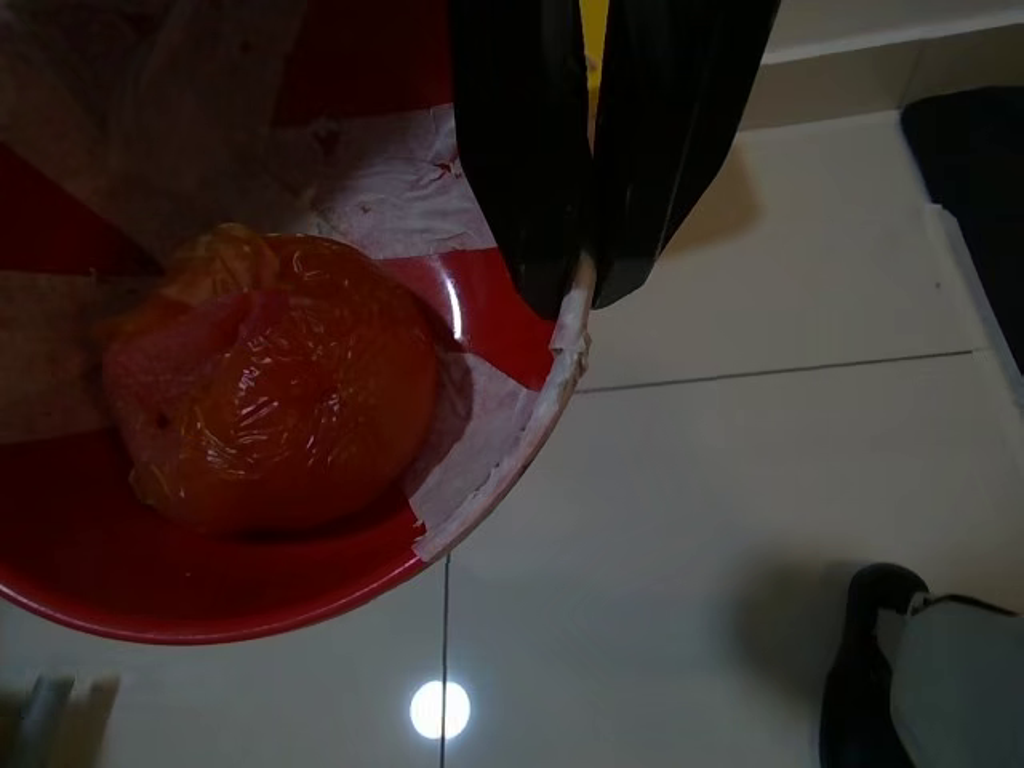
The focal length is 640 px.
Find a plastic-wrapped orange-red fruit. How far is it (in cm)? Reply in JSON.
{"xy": [272, 380], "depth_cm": 11.7}
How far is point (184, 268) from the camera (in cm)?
13.4
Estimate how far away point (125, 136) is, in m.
0.15
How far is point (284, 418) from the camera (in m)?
0.12
